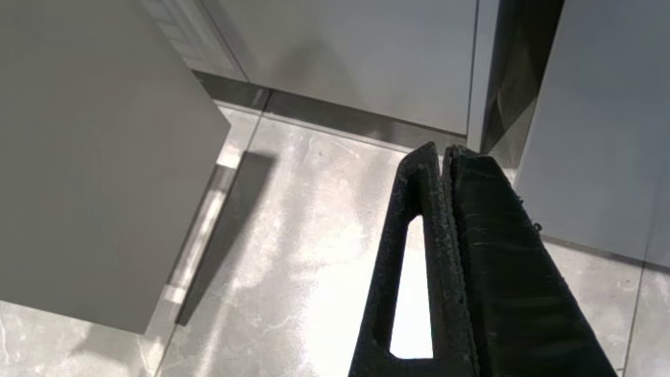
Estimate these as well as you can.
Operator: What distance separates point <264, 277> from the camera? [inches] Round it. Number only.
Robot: 33
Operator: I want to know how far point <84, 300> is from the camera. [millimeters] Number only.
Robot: 645
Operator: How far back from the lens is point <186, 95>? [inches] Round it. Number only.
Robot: 28
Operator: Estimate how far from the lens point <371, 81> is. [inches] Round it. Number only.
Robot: 29
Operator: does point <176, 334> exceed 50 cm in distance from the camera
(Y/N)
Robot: Y.
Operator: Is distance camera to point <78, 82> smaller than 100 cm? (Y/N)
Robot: Y.
